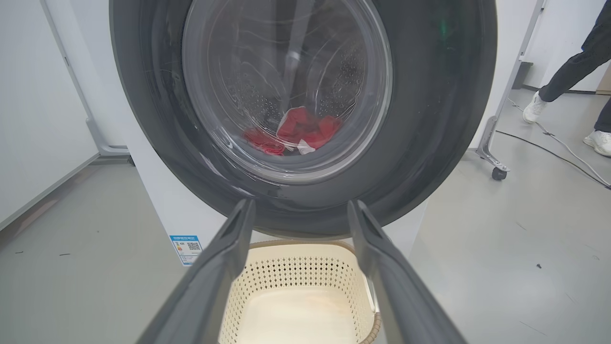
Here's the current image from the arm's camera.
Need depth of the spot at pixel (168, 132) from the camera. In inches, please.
14.8 in.
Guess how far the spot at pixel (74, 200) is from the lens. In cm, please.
I'd estimate 86.0 cm.
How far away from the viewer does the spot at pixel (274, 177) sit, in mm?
The camera is 422 mm from the spot at pixel (274, 177).
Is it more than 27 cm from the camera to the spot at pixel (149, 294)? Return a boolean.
True
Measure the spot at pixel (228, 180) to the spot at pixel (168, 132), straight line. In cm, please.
Close to 12.5 cm.
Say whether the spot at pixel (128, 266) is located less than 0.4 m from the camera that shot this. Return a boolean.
False
